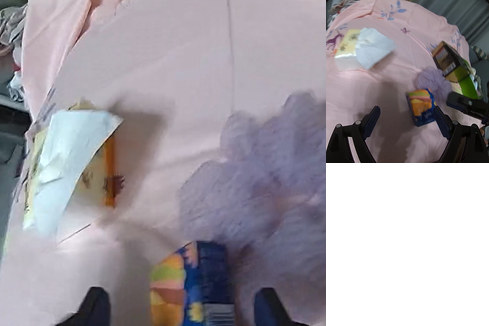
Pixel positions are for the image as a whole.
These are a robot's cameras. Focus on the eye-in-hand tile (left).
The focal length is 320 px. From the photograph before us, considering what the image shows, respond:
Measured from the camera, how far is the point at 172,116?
0.281 meters

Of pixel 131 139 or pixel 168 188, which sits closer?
pixel 168 188

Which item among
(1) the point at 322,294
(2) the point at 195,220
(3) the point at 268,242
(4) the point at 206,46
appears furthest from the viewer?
(4) the point at 206,46

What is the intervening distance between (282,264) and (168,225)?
0.101 m

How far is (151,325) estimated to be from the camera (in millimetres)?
197

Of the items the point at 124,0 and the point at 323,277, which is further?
the point at 124,0

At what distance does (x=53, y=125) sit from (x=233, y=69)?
0.575 ft

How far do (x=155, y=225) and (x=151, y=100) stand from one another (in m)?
0.134

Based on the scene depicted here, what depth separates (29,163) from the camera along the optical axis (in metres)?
0.477

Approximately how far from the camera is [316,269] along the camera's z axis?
0.134 meters

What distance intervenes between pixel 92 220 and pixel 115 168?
54 mm

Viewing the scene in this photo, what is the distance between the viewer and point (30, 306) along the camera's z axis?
321 mm

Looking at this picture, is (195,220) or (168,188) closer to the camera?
(195,220)

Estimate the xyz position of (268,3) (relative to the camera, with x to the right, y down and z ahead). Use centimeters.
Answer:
(9.3, -15.1, 26.3)

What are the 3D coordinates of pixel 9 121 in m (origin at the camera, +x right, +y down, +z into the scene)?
(-0.676, -0.202, 1.310)

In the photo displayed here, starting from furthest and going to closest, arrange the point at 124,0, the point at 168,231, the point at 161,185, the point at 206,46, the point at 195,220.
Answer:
the point at 124,0 → the point at 206,46 → the point at 161,185 → the point at 168,231 → the point at 195,220

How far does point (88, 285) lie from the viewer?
26.1 cm

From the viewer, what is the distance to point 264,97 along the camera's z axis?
0.718 feet

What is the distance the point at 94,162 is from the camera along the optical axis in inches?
11.51

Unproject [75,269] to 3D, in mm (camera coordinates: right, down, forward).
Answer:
(-83, 96, 283)

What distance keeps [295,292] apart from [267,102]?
0.430 feet

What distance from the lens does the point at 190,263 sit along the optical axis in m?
0.154

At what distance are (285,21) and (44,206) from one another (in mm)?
247
